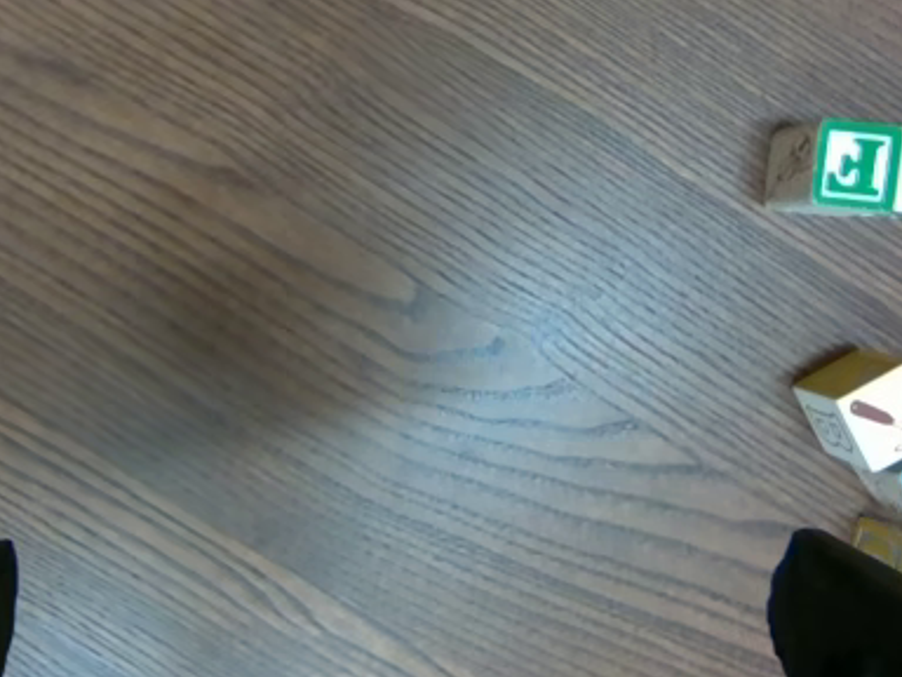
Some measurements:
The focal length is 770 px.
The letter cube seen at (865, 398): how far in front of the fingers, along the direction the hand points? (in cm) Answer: 15.7 cm
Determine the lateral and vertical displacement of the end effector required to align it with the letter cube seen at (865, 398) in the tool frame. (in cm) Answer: 17.9 cm to the right, 7.7 cm down
